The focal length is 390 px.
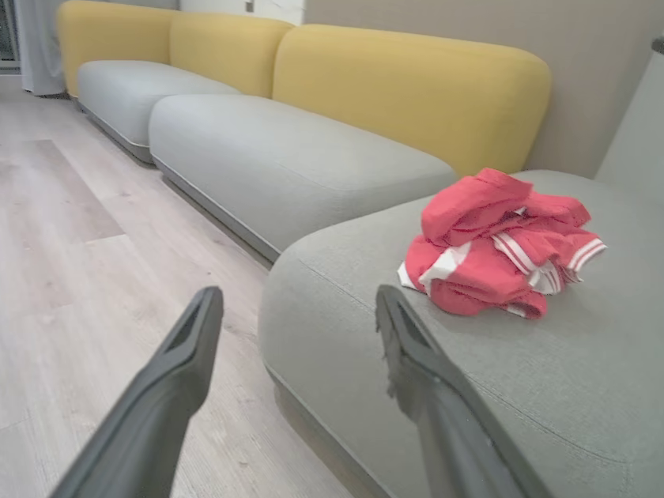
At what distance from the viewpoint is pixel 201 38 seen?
2.210m

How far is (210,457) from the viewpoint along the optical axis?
64.1cm

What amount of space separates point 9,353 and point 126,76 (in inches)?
60.27

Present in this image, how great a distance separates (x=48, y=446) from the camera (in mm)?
606

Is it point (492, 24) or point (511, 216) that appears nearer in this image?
point (511, 216)

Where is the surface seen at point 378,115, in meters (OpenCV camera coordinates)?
(0.169, -0.498, 1.446)

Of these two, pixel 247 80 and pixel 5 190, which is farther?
pixel 247 80

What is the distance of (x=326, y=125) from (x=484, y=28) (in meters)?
0.665

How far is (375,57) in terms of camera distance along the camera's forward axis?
1411 mm

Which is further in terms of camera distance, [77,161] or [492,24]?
[77,161]

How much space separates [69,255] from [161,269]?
0.905 feet

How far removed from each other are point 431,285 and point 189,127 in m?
1.156

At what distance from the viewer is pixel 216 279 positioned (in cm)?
108.5

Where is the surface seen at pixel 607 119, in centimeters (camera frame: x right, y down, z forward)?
(83.4, -39.3, 119.7)

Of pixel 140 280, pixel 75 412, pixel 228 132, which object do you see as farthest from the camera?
pixel 228 132

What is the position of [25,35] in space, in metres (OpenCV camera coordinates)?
(-2.191, -1.537, 2.571)

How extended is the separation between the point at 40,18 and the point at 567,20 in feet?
10.434

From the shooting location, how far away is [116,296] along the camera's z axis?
957 mm

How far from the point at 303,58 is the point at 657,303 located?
1553 mm

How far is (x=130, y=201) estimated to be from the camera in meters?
1.428

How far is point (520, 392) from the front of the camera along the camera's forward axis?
0.416 m

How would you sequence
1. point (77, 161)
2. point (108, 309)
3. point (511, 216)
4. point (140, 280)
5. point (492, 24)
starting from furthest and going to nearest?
point (77, 161)
point (492, 24)
point (140, 280)
point (108, 309)
point (511, 216)

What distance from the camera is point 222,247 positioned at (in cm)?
123.5
